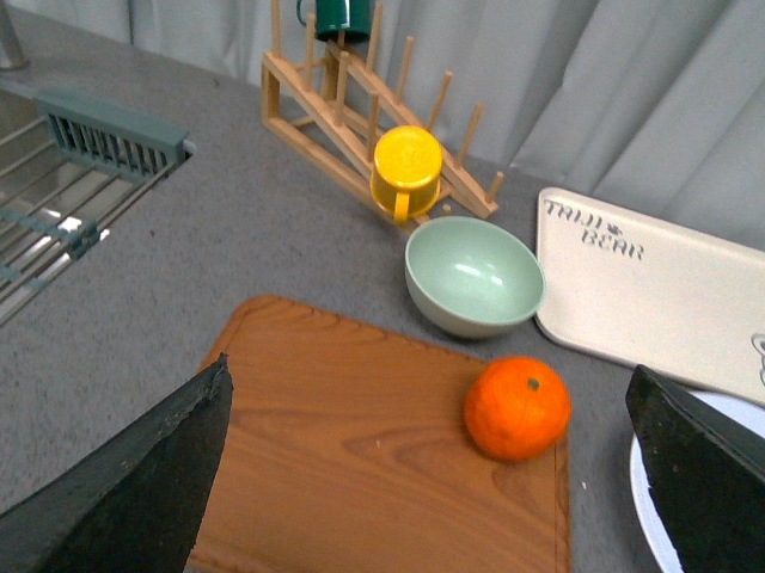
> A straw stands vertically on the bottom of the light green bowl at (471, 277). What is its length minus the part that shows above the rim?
2.0 inches
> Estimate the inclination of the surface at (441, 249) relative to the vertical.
34°
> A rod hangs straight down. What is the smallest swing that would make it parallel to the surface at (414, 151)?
53°
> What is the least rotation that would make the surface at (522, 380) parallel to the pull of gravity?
76°
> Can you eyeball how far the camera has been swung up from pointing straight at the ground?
45°
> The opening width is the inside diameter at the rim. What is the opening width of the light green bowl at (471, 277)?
5.2 inches
